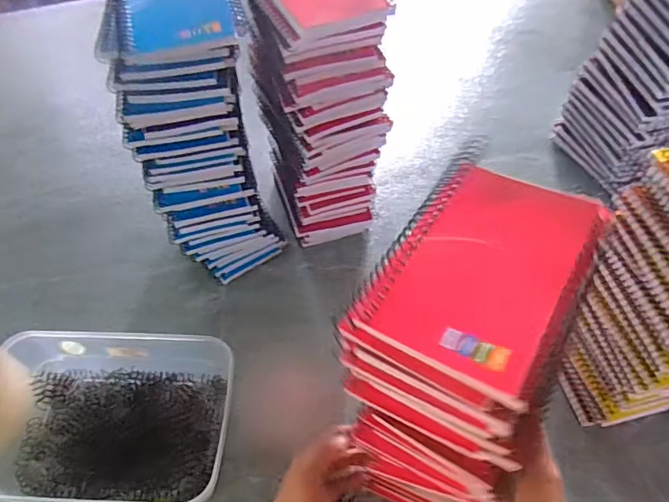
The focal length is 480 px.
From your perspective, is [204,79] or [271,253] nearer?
[204,79]

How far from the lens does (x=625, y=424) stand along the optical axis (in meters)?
0.48

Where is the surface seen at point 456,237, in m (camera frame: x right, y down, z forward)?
(0.066, -0.005, 0.266)

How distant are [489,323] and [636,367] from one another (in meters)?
0.27

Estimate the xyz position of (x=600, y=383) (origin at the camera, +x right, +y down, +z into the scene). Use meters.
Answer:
(0.253, 0.128, 0.452)

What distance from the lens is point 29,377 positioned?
48.9 cm

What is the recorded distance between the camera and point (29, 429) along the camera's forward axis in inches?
18.45

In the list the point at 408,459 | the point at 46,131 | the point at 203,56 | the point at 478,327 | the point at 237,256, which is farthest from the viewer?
the point at 46,131

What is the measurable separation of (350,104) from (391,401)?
29.7cm

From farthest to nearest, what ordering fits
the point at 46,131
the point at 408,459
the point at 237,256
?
the point at 46,131 → the point at 237,256 → the point at 408,459

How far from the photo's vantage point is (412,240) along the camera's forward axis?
0.27 meters

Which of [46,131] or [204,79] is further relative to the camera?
[46,131]

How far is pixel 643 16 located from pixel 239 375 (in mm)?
600

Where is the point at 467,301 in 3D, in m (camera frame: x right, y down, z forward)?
(0.066, 0.027, 0.240)

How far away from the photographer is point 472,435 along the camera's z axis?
246 mm

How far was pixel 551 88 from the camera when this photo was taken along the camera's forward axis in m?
0.82

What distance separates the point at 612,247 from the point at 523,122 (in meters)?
0.41

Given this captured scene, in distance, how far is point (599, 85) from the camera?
0.66 m

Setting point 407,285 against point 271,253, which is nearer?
point 407,285

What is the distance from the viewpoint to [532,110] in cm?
79.0

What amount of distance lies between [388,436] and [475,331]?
11.6cm

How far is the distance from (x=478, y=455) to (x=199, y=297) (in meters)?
0.42

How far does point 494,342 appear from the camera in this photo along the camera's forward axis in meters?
0.22
